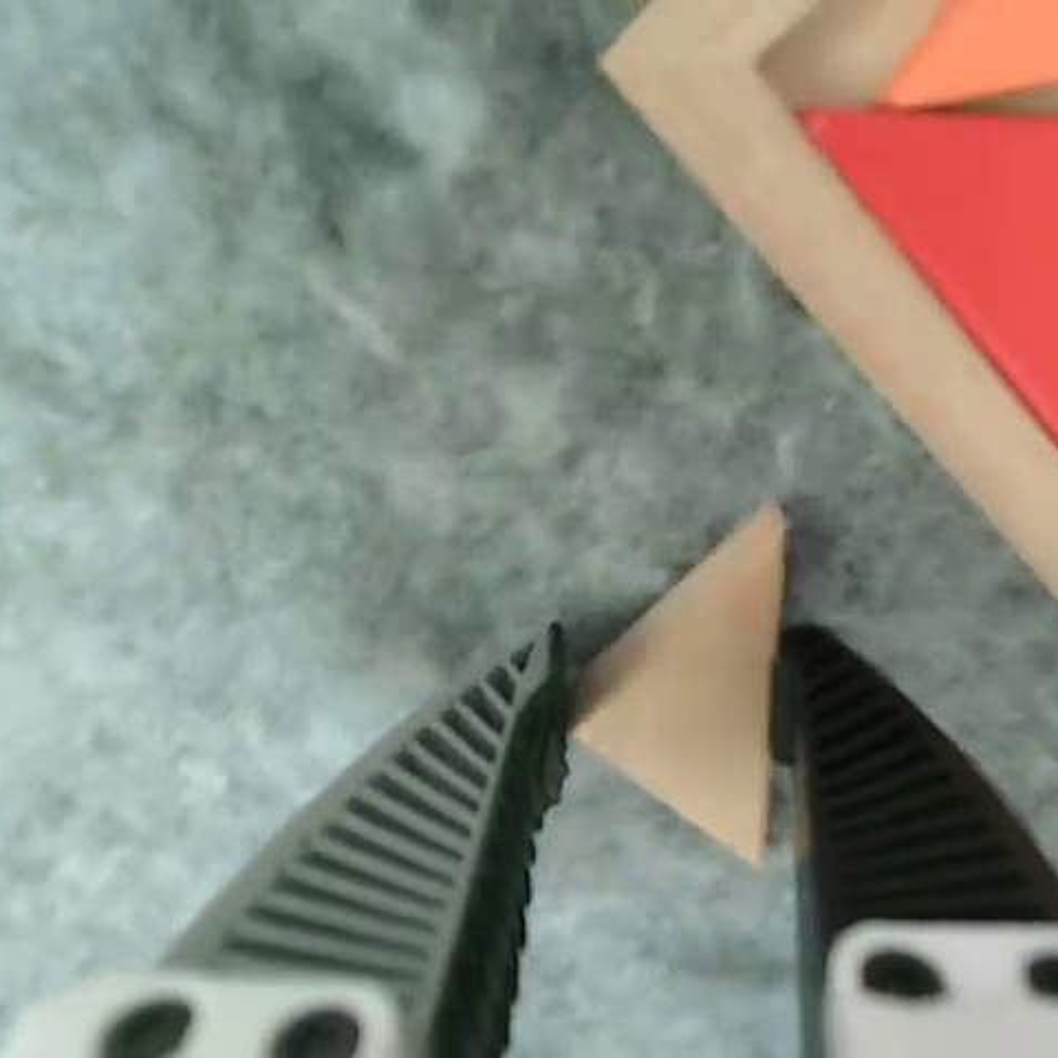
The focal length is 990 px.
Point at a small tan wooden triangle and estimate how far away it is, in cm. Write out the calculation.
Position in the image: (695, 708)
Edge pixels: (586, 671), (769, 683)
Span in the image = sqrt((769 - 586)**2 + (683 - 671)**2) = 183 px
Actual span ~ 2.1 cm
Distance = focal length * actual span / span in the image = 990 * 2.1 / 183 = 11.4 cm
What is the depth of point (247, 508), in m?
0.109
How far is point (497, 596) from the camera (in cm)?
11.3
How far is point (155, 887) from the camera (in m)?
0.131
